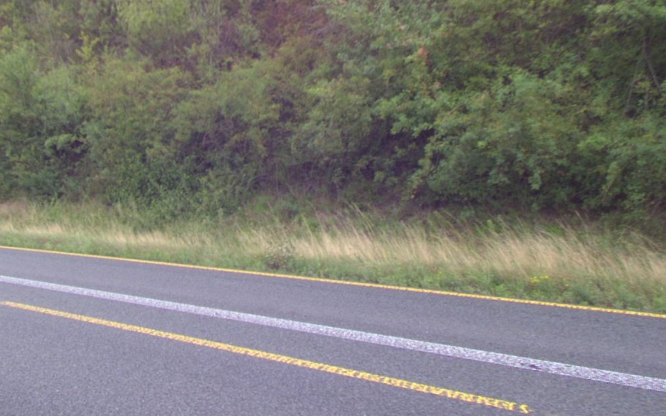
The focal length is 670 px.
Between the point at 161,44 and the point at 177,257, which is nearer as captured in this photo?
the point at 177,257

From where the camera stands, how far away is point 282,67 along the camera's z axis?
1546 centimetres

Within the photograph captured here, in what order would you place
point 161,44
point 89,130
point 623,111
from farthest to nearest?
point 161,44 → point 89,130 → point 623,111

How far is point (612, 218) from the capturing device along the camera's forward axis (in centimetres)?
1162

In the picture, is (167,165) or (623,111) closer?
(623,111)

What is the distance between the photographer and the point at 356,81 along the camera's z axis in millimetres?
13390

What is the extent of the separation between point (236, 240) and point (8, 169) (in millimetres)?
11294

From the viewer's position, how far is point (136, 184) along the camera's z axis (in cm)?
1666

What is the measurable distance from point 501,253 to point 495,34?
7.20 meters

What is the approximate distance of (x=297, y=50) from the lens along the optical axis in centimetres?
1692

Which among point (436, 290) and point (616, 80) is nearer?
point (436, 290)

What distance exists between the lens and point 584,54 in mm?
14657

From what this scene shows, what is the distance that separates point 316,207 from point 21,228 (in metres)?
8.00

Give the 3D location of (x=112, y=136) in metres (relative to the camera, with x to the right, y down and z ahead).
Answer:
(-5.83, -1.85, 17.10)

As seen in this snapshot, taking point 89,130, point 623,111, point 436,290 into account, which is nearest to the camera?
point 436,290

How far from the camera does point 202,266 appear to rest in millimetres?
11365

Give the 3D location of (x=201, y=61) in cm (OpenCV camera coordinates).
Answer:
(-346, -375, 1724)

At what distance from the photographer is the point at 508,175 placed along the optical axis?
11.4 m

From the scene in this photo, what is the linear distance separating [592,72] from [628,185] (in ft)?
10.2

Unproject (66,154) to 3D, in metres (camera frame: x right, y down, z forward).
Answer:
(-8.16, -1.60, 19.59)

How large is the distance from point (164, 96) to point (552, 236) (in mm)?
9995

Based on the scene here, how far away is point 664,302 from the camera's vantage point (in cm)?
821

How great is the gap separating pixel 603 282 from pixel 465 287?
5.06 feet
